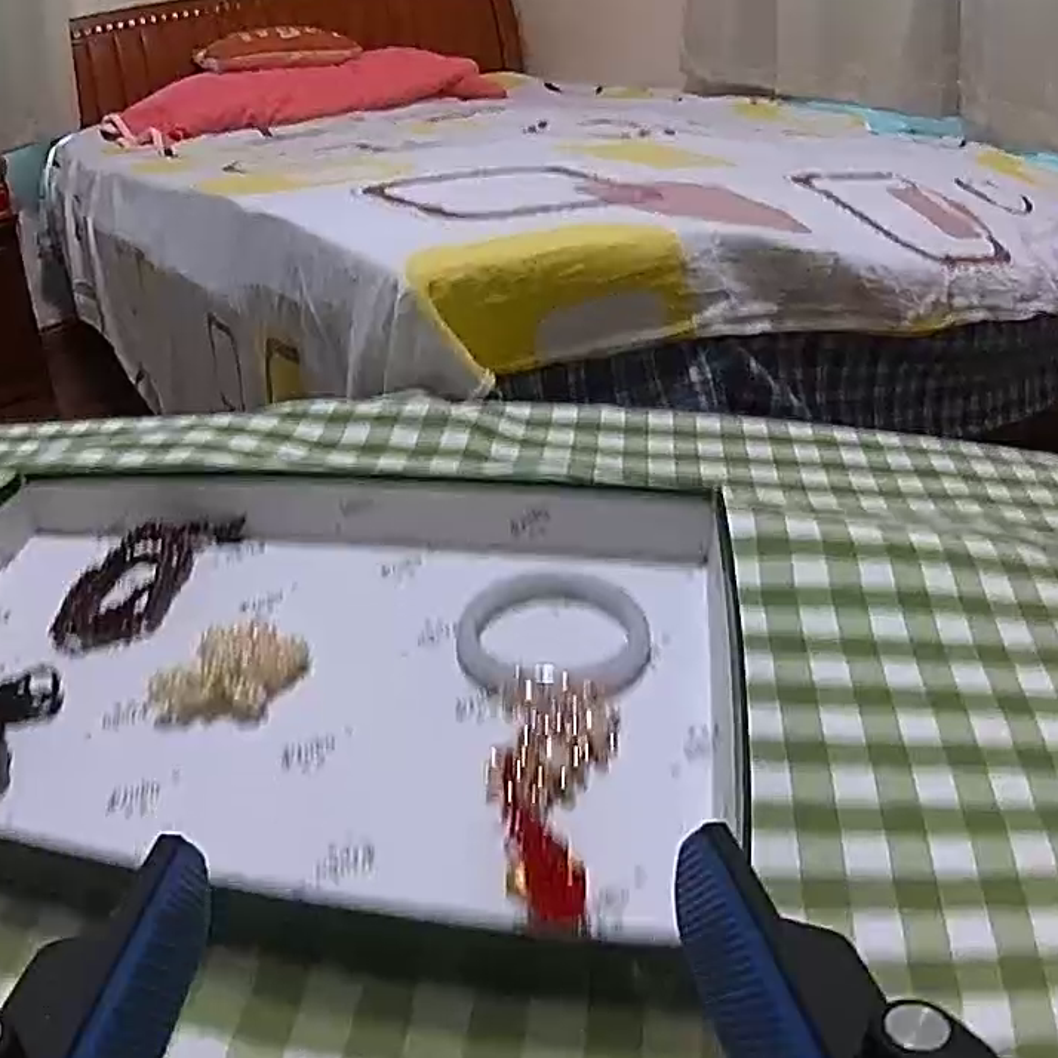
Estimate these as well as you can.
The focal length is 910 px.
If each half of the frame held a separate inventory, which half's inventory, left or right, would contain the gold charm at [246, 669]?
left
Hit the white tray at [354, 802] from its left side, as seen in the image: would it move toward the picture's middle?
yes
